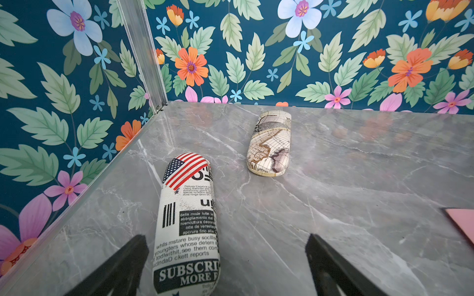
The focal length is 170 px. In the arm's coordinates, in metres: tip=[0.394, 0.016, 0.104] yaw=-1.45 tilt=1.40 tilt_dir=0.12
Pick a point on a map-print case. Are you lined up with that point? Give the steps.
Map-print case: pixel (270, 142)
Where the gripper would land if lowered straight down: (231, 295)
Error right in the image ≈ 0.060 m
Error up in the image ≈ 0.153 m
Image right, in the arm's axes = (cos(yaw), sin(yaw)) = (cos(-1.45), sin(-1.45)) = (0.121, -0.993)
Image up, in the arm's axes = (-sin(yaw), cos(yaw)) = (0.993, 0.121)
Move = error right * image right + error up * image up = 0.060 * (0.121, -0.993) + 0.153 * (0.993, 0.121) = (0.159, -0.041) m
New position = tip + move = (0.394, 0.016) + (0.159, -0.041) = (0.553, -0.025) m
Length of the move = sqrt(0.159^2 + (-0.041)^2) = 0.164 m
Lined up (within 0.02 m)? 0.164 >= 0.02, so no
